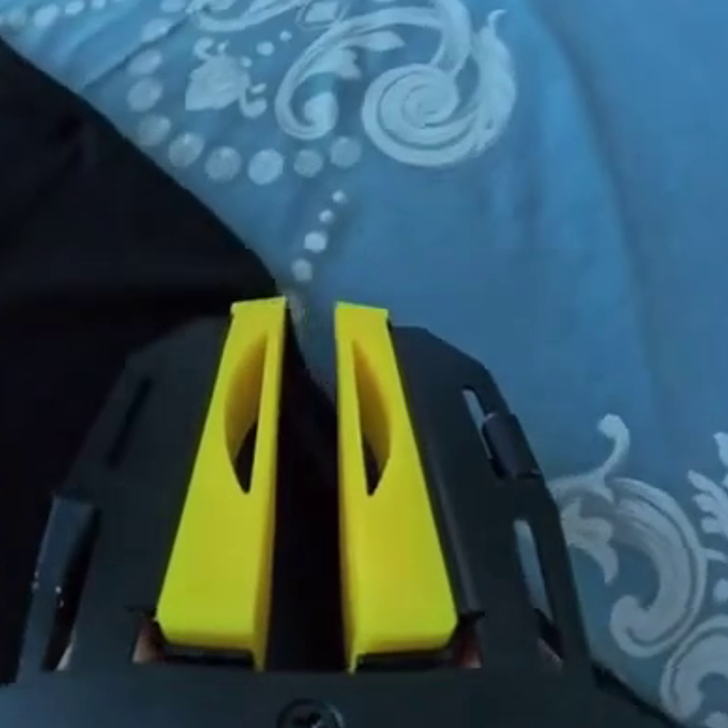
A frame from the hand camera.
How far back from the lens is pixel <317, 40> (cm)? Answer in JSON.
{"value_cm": 34.0}
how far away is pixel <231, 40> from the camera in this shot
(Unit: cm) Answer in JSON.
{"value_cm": 33.6}
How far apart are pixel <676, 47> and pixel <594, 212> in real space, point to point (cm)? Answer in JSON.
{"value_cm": 20.4}
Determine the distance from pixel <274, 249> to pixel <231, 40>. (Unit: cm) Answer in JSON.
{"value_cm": 17.4}
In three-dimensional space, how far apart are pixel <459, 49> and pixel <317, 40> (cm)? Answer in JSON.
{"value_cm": 10.6}
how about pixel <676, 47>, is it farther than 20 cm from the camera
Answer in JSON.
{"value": true}
